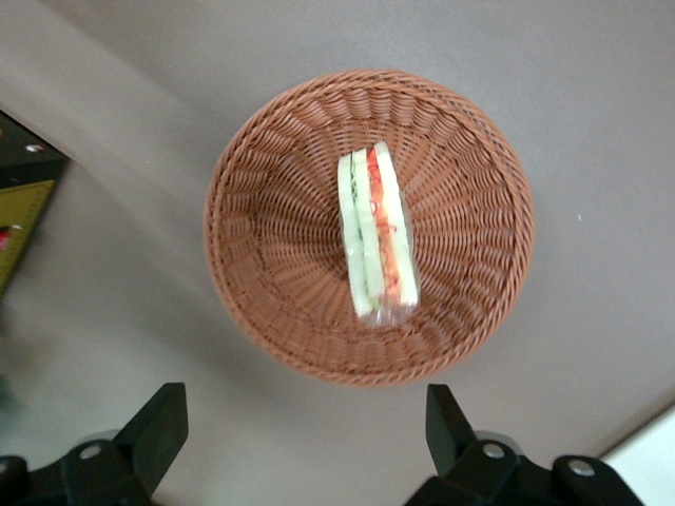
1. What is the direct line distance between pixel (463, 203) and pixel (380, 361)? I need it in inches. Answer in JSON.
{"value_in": 7.0}
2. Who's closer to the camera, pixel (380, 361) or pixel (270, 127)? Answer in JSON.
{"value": "pixel (270, 127)"}
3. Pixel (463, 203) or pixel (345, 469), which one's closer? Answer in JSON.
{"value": "pixel (463, 203)"}
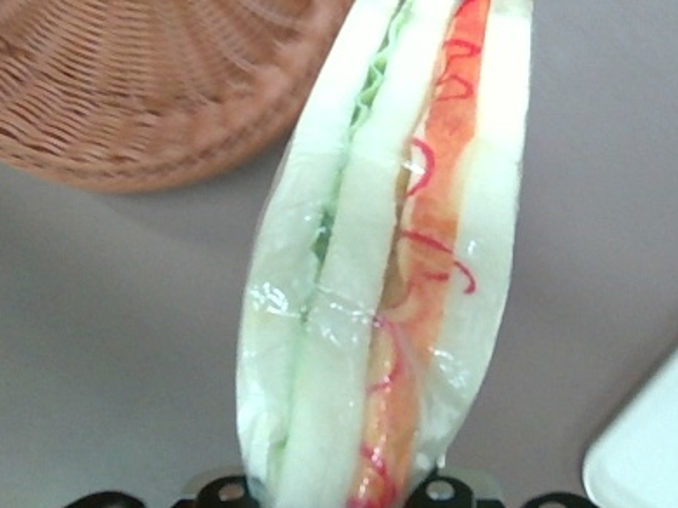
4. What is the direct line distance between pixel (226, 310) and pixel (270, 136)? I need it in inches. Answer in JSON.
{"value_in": 5.4}
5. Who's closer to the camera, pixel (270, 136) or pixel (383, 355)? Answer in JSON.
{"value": "pixel (383, 355)"}
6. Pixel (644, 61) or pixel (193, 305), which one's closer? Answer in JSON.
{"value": "pixel (644, 61)"}
